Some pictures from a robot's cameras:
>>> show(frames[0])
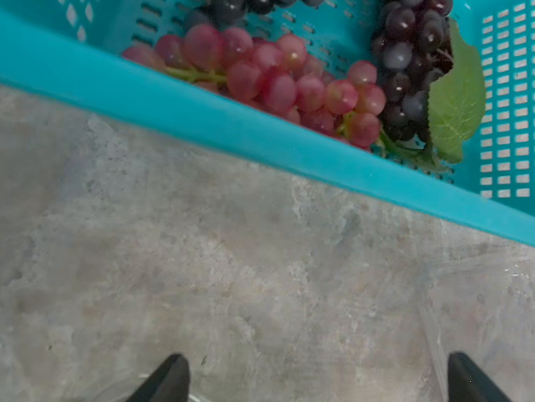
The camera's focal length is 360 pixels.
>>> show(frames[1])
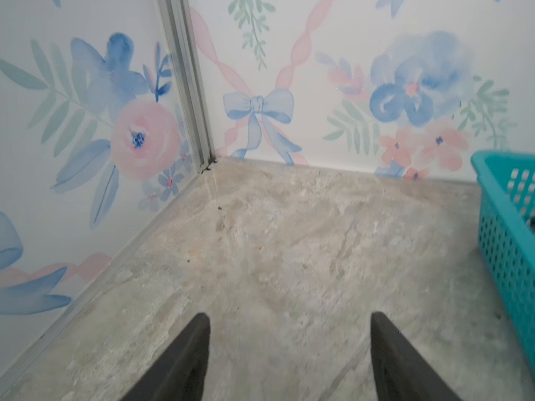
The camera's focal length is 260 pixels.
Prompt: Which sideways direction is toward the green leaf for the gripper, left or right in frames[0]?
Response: right

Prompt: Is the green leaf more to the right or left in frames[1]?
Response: left

